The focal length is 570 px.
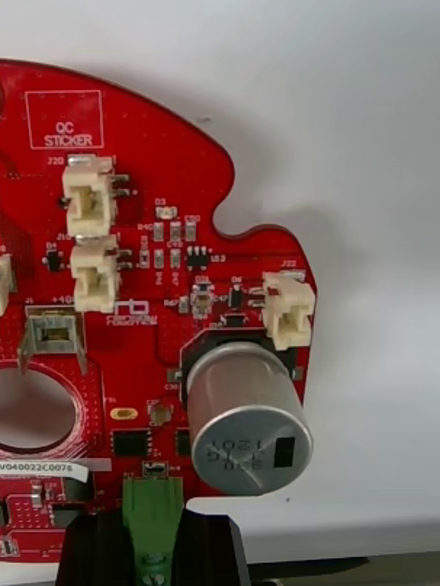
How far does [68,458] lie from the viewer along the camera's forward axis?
0.10 m

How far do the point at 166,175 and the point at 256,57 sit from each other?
0.90 inches

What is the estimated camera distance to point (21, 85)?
0.225 ft

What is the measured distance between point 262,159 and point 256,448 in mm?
44

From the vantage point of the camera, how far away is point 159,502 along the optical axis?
0.10 m

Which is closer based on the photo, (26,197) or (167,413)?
(26,197)

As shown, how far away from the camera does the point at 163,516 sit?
97mm

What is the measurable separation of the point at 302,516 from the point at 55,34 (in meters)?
0.11

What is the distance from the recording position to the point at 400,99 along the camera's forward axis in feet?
0.29

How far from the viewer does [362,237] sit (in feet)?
0.32

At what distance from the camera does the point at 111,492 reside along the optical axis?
10.4 centimetres

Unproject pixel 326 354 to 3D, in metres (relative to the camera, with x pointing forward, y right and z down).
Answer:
(0.110, 0.019, 0.011)

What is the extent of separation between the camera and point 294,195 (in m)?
0.09

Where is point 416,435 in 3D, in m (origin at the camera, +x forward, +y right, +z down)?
(0.121, 0.039, 0.029)

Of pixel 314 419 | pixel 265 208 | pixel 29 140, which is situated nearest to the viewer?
pixel 29 140

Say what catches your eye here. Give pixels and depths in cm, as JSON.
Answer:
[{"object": "round red circuit board", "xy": [68, 293], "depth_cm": 8.4}]

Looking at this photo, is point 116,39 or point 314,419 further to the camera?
point 314,419
